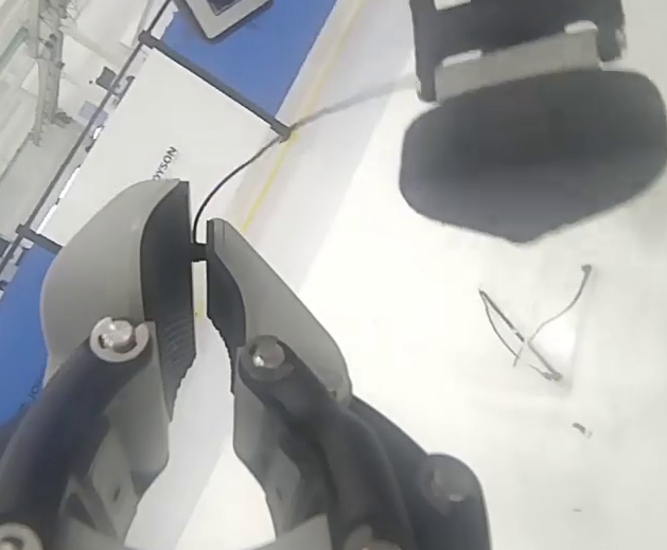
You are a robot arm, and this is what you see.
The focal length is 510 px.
lens-to-point (46,4) distance: 4.79 m.
true distance point (99,161) to point (191,471): 1.86 m.
depth of point (586,390): 0.33 m.
3D dist point (333,182) to point (311,69): 1.52 m.
point (333,182) depth from viewpoint: 2.55 m.
lens-to-point (191,471) distance: 2.26 m.
